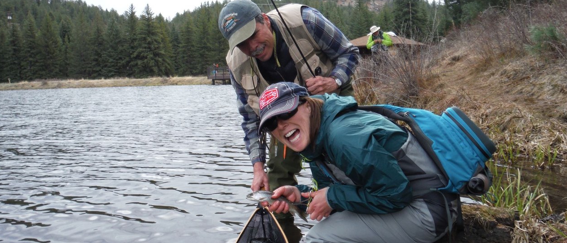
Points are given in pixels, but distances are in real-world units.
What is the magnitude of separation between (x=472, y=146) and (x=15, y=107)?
83.6 ft

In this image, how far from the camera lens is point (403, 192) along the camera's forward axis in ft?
8.70

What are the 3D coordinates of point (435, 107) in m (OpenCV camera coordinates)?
(2.76, -0.26, 8.15)

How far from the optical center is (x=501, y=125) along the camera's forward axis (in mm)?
7110

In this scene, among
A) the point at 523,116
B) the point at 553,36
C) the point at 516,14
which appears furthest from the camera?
the point at 516,14

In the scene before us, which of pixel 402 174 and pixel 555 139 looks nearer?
pixel 402 174

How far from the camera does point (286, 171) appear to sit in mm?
4375

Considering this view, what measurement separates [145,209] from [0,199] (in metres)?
2.22

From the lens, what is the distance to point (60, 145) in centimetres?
1066

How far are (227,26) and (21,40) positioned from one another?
90699 millimetres

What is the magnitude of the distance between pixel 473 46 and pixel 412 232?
11.6 metres

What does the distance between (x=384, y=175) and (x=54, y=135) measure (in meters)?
11.9

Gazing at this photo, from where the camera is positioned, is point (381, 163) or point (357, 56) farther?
point (357, 56)

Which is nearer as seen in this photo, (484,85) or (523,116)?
(523,116)

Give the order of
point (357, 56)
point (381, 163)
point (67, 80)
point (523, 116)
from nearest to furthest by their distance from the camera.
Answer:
point (381, 163) < point (357, 56) < point (523, 116) < point (67, 80)

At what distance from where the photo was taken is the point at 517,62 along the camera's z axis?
938 centimetres

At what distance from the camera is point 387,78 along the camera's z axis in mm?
9594

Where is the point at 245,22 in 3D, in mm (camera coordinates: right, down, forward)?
(-296, -777, 3554)

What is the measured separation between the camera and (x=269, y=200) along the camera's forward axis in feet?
11.0

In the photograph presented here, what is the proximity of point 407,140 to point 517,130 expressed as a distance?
4904 mm

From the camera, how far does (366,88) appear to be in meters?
9.98

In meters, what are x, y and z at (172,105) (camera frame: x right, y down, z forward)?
(-5.29, -0.78, 21.73)

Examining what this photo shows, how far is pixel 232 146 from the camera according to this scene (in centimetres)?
970
